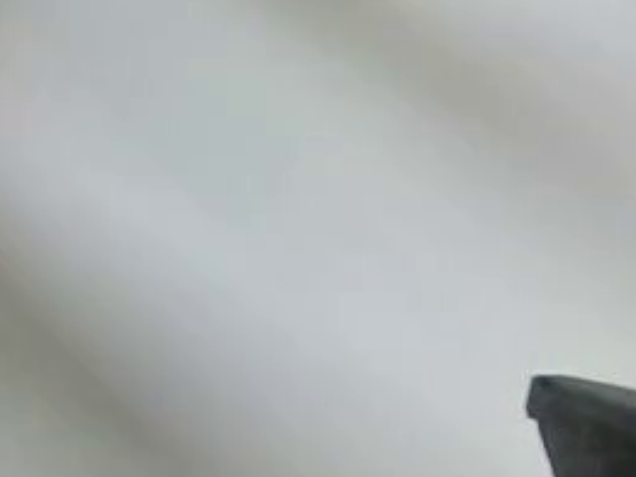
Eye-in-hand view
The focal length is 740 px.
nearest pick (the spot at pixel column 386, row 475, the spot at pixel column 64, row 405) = spot at pixel column 64, row 405
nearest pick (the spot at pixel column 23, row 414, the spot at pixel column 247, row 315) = spot at pixel column 23, row 414
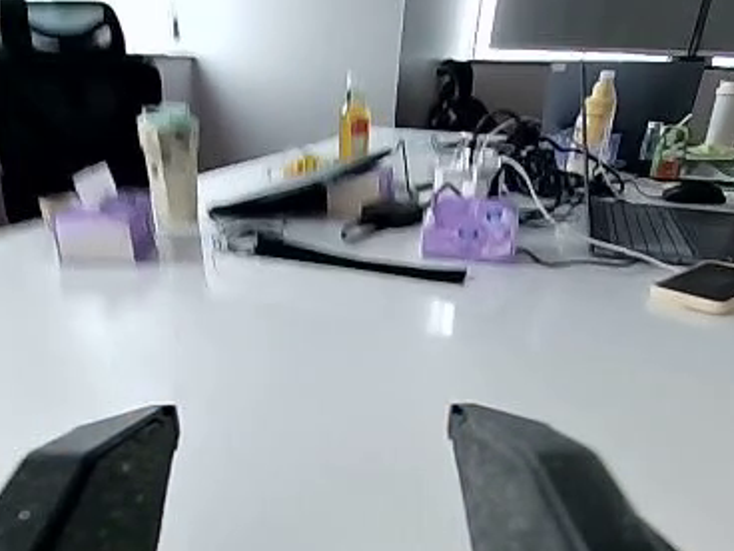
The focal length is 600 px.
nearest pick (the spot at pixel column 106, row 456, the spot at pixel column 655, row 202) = spot at pixel column 106, row 456
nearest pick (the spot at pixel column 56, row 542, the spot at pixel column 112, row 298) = spot at pixel column 56, row 542
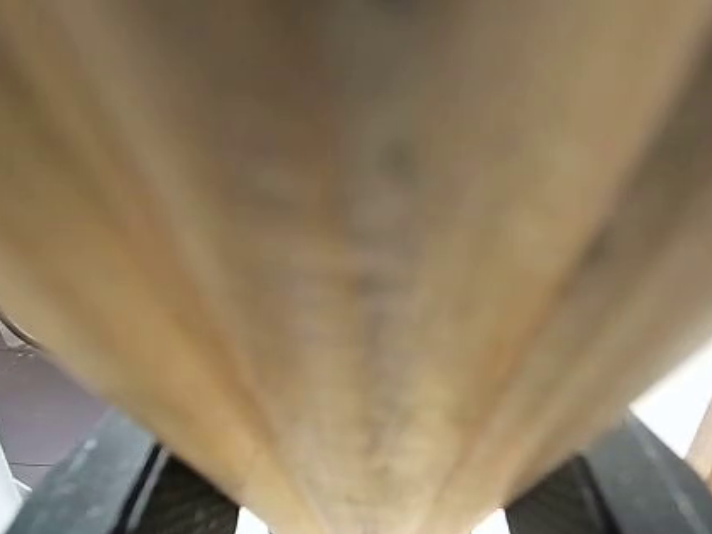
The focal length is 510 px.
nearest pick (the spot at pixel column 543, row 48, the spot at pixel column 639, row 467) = spot at pixel column 543, row 48
